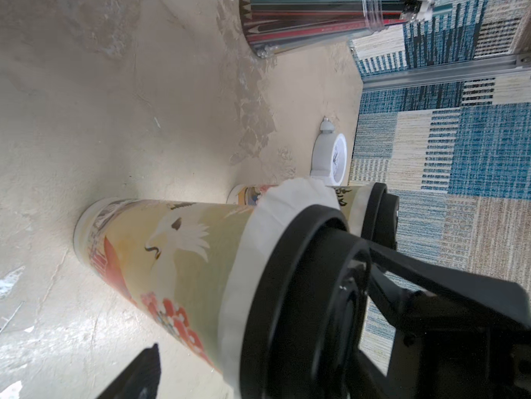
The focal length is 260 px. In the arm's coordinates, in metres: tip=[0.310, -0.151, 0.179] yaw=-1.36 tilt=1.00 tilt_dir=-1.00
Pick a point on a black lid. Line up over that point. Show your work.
Black lid: pixel (280, 291)
Going straight down, the gripper lands at: (175, 323)
Gap right in the picture ≈ -0.001 m
Gap up in the picture ≈ 0.029 m
Picture right, in the arm's axes = (cos(yaw), sin(yaw)) = (cos(-1.36), sin(-1.36)) = (0.209, -0.978)
Picture up, in the arm's axes = (-sin(yaw), cos(yaw)) = (0.978, 0.209)
Move = gap right · picture right + gap up · picture up = -0.001 · (0.209, -0.978) + 0.029 · (0.978, 0.209) = (0.028, 0.007) m
New position = tip + move = (0.310, -0.151) + (0.028, 0.007) = (0.338, -0.144) m
Length of the move = √(0.028² + 0.007²) = 0.029 m
Lined up before moving (within 0.02 m)? 0.029 ≥ 0.02, so no
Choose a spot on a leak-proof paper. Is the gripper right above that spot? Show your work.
Leak-proof paper: pixel (240, 309)
Going straight down, the gripper lands at: (175, 323)
Gap right in the picture ≈ -0.007 m (as if seen from straight overhead; perspective puts the point's pixel right of the landing spot)
Gap up in the picture ≈ 0.022 m
Picture right, in the arm's axes = (cos(yaw), sin(yaw)) = (cos(-1.36), sin(-1.36)) = (0.209, -0.978)
Picture up, in the arm's axes = (-sin(yaw), cos(yaw)) = (0.978, 0.209)
Move = gap right · picture right + gap up · picture up = -0.007 · (0.209, -0.978) + 0.022 · (0.978, 0.209) = (0.020, 0.011) m
New position = tip + move = (0.310, -0.151) + (0.020, 0.011) = (0.330, -0.140) m
Length of the move = √(0.020² + 0.011²) = 0.023 m
Lined up (within 0.02 m)? 0.023 ≥ 0.02, so no
